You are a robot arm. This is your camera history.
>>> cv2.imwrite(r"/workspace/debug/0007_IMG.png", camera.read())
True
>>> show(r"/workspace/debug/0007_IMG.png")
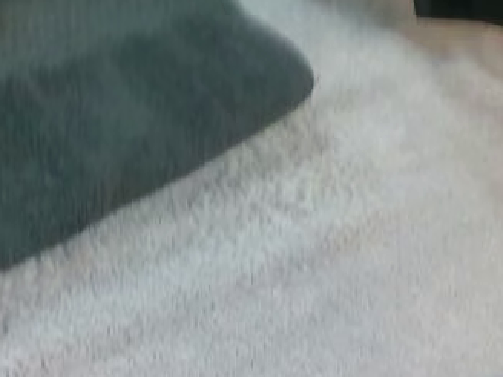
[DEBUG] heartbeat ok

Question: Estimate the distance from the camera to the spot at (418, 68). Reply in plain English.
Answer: The estimated depth of the spot at (418, 68) from the camera is 553 millimeters.

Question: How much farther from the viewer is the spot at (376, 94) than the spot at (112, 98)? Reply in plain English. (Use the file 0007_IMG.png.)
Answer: The depth gap between the spot at (112, 98) and the farther spot at (376, 94) is 123 millimeters.

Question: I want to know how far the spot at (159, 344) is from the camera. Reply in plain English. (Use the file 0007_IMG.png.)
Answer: The distance from the camera to the spot at (159, 344) is 372 millimeters.

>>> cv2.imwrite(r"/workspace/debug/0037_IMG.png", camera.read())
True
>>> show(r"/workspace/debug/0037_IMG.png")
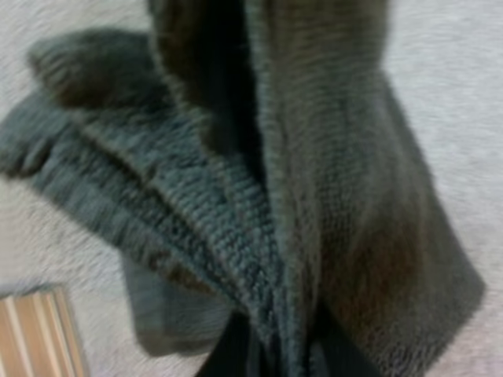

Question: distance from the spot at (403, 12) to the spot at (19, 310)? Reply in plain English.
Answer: The straight-line distance between the spot at (403, 12) and the spot at (19, 310) is 285 millimeters.

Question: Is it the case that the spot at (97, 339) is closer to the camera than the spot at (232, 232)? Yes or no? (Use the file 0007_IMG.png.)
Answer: Yes.

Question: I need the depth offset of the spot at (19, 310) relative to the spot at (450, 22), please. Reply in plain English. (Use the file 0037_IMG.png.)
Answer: How much farther the spot at (19, 310) is than the spot at (450, 22) from the camera: 62 millimeters.

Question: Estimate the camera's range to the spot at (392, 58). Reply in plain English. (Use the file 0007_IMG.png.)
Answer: The spot at (392, 58) is at a depth of 539 millimeters.

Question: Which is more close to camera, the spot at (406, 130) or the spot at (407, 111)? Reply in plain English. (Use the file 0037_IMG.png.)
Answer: Between the spot at (406, 130) and the spot at (407, 111), the one closer to the camera is the spot at (406, 130).

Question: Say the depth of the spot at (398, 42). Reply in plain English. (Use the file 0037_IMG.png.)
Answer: The camera depth at the spot at (398, 42) is 246 millimeters.

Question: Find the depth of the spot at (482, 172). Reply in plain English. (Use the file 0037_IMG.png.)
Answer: Measured from the camera, the spot at (482, 172) is 252 millimeters away.

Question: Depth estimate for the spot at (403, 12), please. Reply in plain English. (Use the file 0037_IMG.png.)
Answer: From the lens, the spot at (403, 12) is about 244 millimeters away.

